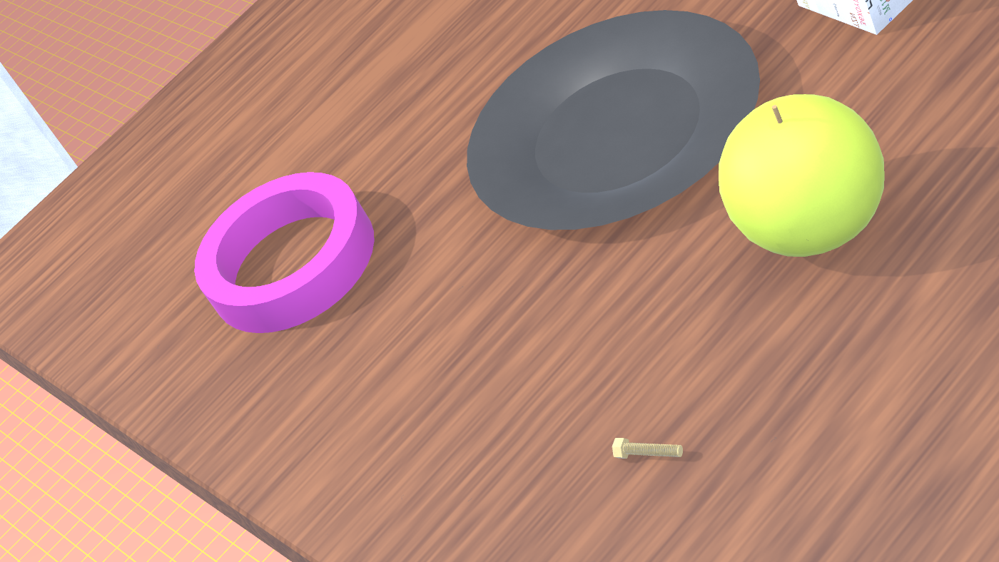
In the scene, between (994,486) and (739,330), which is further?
(739,330)

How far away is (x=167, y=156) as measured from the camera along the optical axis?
49.76 inches

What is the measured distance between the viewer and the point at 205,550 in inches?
88.24

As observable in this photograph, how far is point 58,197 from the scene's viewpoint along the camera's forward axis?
1.280m

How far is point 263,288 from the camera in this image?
1.096 metres

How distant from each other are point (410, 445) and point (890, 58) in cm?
33.7

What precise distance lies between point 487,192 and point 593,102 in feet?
0.292

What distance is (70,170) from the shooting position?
231.2 cm

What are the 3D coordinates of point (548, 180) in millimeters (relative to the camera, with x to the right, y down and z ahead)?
(28, -57, 1096)

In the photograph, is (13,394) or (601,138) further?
(13,394)

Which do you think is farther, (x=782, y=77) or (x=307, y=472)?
(x=782, y=77)

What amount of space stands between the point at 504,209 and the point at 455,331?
7.8 cm

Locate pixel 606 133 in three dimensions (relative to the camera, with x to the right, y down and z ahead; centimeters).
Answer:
(6.1, -8.4, 110.5)

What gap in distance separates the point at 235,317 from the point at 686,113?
280 millimetres

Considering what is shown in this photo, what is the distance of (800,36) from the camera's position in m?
1.103

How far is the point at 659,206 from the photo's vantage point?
3.455ft

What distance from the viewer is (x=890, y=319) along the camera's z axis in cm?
93.7
